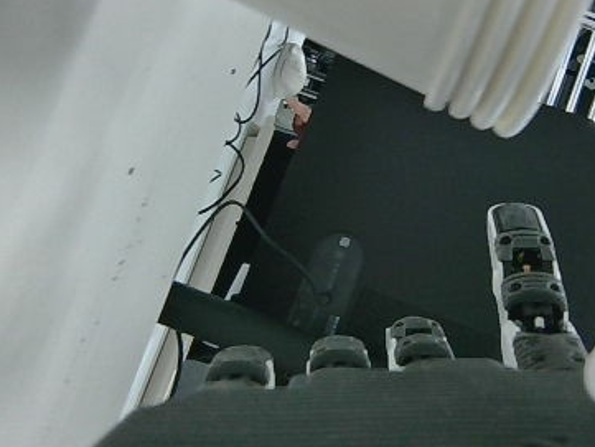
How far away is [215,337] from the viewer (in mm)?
555

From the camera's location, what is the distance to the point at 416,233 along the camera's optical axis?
64.7cm

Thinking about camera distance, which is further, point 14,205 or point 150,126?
point 150,126

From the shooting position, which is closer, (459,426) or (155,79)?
(459,426)

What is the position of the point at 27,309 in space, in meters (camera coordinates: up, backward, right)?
(-0.029, -0.278, -0.093)

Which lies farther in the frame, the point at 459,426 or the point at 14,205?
the point at 14,205

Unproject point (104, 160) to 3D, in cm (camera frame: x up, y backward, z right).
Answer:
(2.4, -29.2, -7.1)

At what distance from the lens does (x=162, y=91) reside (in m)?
0.326

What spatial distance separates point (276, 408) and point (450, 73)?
8.2cm

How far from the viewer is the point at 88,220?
0.984ft

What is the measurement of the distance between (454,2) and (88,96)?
145 mm

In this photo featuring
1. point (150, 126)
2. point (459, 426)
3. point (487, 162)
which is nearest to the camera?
point (459, 426)

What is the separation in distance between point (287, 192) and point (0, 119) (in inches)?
18.58

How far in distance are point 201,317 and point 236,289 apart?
0.448 ft

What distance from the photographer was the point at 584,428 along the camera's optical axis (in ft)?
0.284

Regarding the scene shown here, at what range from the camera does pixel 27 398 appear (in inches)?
12.72

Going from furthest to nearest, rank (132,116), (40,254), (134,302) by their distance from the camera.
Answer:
(134,302) → (132,116) → (40,254)

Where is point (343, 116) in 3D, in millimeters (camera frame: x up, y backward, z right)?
(94, -669, 41)

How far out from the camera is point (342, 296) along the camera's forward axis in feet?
2.144

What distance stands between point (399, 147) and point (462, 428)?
576 mm

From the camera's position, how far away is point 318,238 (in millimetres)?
661

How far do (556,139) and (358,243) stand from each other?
19.1 cm

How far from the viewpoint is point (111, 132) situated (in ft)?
0.934
